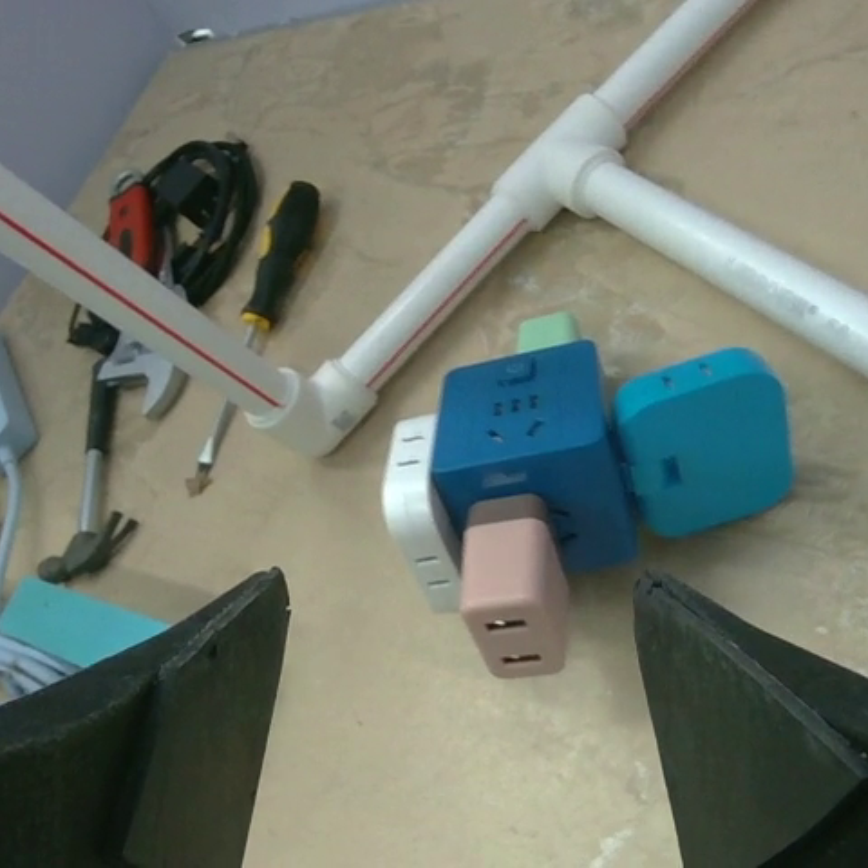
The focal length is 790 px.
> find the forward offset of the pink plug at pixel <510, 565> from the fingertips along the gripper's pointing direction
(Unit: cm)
5.3 centimetres
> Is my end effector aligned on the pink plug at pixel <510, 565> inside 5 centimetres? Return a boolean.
False
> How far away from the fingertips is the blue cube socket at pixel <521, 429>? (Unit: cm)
11.7 centimetres
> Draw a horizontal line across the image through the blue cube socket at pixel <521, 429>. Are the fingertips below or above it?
Below
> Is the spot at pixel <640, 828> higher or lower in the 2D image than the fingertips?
Lower
